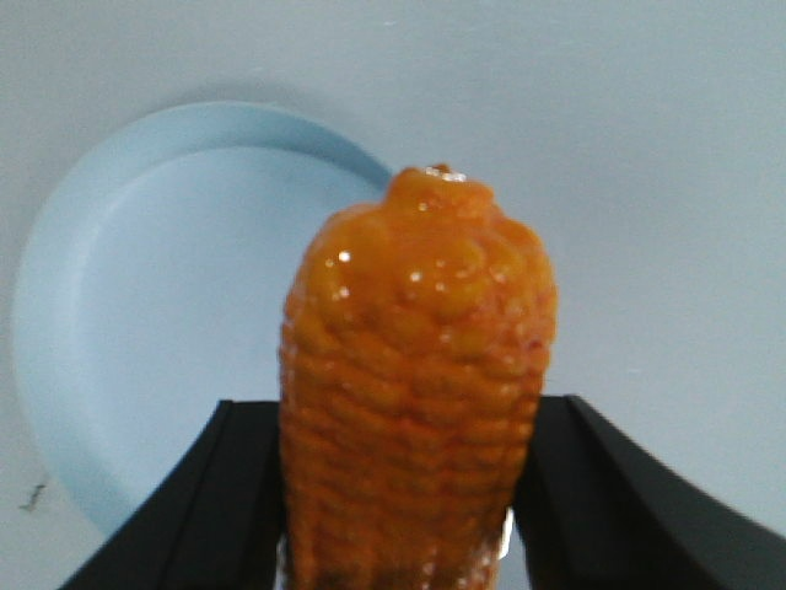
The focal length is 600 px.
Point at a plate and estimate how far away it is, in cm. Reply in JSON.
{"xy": [165, 248], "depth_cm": 23.6}
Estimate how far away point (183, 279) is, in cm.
23.5
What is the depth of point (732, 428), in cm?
20.1
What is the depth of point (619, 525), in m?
0.083
